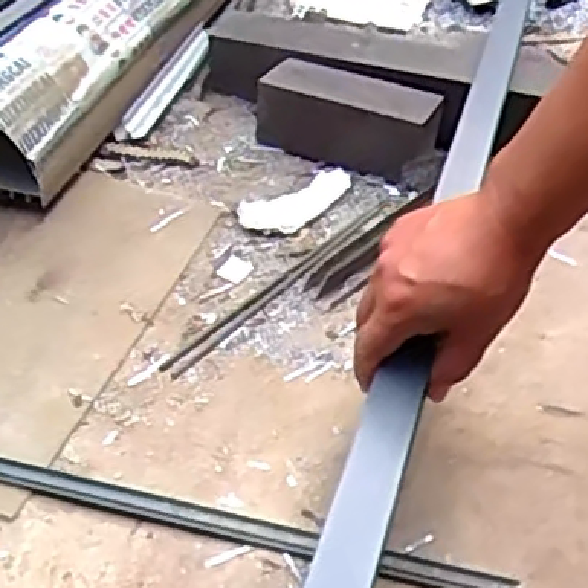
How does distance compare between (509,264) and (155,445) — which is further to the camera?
(155,445)

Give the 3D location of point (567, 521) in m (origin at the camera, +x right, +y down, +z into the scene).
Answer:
(0.193, 0.160, 0.630)

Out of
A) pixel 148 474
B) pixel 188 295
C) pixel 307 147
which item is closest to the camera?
pixel 148 474

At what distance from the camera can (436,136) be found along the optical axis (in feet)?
3.17

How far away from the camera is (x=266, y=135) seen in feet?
3.31

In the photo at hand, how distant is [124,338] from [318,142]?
0.36 m

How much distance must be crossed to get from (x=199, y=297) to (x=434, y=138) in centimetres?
33.8

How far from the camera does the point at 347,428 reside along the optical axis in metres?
0.70

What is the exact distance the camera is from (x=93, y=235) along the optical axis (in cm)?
85.4

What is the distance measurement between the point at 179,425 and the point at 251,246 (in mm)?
243

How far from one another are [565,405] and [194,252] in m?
0.37

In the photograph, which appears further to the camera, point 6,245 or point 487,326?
point 6,245

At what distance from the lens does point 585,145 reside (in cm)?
50.1

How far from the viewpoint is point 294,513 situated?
62.9cm

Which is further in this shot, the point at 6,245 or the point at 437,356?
the point at 6,245

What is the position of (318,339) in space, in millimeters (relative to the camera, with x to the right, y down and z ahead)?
(21, 40, 775)

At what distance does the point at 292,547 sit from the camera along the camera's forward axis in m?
0.60

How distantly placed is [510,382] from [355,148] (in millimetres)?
356

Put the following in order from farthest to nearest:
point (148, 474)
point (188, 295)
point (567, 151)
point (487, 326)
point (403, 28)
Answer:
point (403, 28) → point (188, 295) → point (148, 474) → point (487, 326) → point (567, 151)

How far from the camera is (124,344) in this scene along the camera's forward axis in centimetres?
75.0

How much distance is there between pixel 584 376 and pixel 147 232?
43.3cm

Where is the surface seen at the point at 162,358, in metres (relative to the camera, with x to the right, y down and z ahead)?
(-0.111, 0.054, 0.744)

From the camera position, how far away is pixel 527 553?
2.001ft
